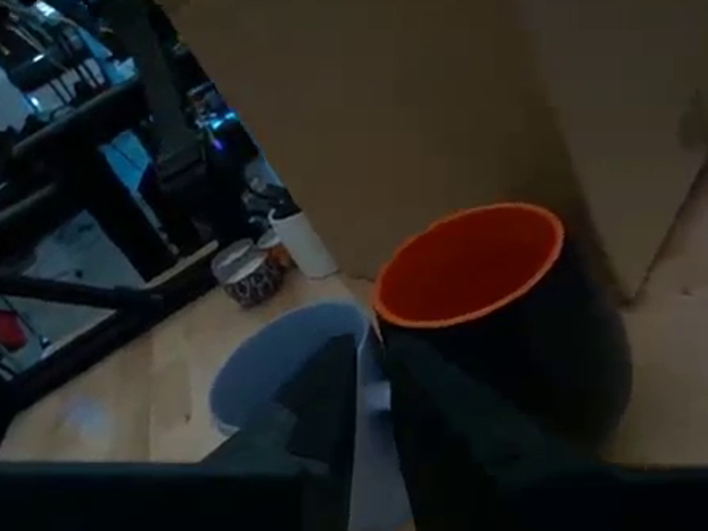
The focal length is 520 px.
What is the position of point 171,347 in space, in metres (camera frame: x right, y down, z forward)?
(-0.207, 0.093, 0.573)

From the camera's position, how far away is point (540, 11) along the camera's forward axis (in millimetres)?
238

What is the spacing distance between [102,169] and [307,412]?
956 mm

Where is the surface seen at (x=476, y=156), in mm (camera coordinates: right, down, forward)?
(69, -62, 299)

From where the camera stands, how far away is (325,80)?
1.085 feet

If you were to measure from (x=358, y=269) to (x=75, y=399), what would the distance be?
1.215ft

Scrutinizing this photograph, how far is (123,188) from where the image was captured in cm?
92.1

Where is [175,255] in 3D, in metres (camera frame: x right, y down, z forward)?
(-0.350, -0.020, 0.995)

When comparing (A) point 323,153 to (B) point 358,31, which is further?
(A) point 323,153

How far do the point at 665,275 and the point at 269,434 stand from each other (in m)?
0.34

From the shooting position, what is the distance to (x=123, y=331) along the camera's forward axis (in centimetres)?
63.9

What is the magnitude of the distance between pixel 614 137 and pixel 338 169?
0.598 feet

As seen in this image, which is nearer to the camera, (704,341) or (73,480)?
(73,480)

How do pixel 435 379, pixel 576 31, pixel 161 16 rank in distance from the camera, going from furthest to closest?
pixel 161 16
pixel 576 31
pixel 435 379

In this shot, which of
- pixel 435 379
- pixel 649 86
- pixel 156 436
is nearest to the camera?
pixel 435 379

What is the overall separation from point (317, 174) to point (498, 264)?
19.2 centimetres

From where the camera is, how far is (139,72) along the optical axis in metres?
0.65

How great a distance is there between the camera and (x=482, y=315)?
188 millimetres

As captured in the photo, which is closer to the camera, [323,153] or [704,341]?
[704,341]

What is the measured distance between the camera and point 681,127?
35.9 cm

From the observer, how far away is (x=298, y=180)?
1.411ft

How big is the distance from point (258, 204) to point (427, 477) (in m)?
0.60

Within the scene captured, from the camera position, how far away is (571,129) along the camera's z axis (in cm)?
26.3
